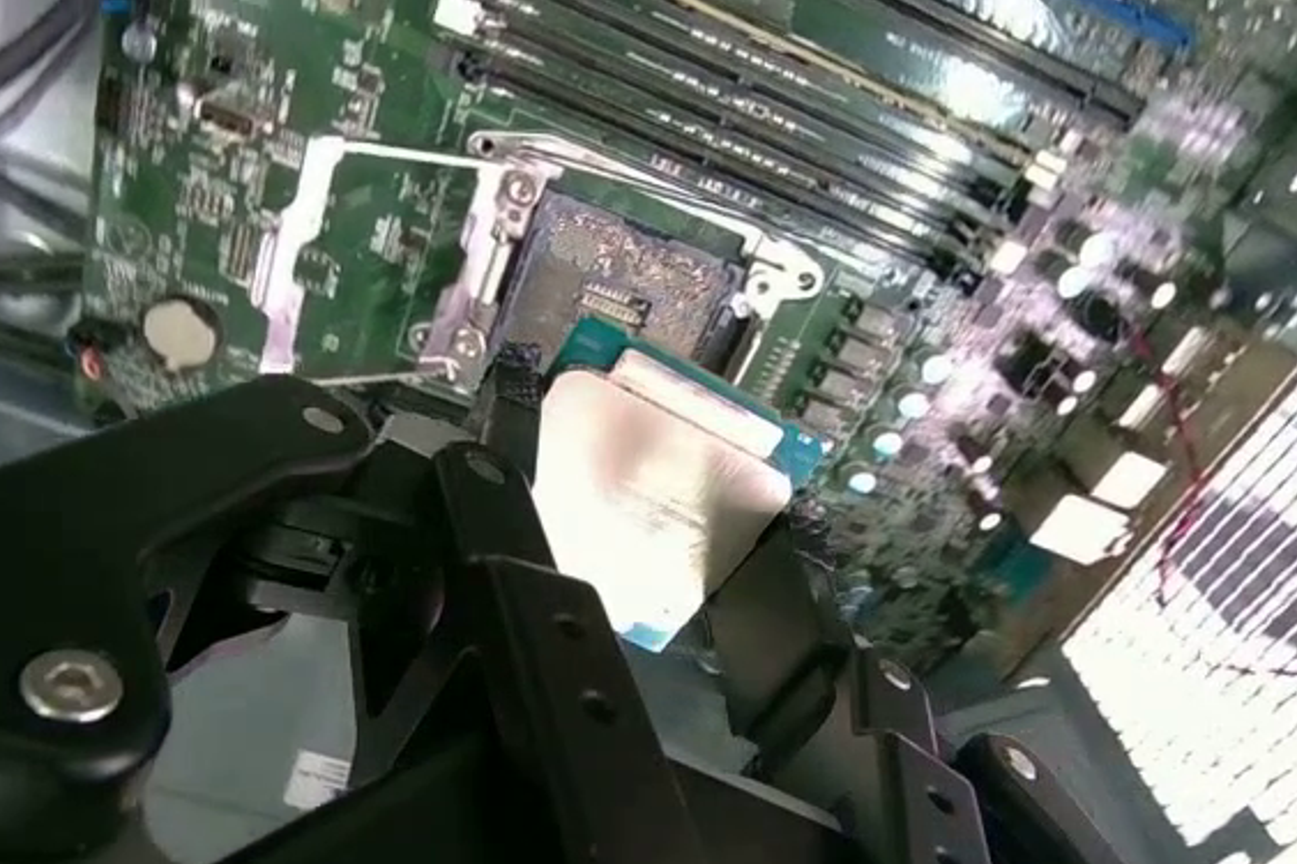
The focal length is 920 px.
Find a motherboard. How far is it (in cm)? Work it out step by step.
Location: (913, 215)
Edges: (81, 331), (1235, 331)
Span in the image = 1235 - 81 = 1154 px
Physical span ≈ 31.8 cm
Depth = focal length * physical span / span in the image = 920 * 31.8 / 1154 = 25.4 cm
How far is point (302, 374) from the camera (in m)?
0.274
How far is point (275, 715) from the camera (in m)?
0.222
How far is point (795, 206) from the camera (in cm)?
24.1
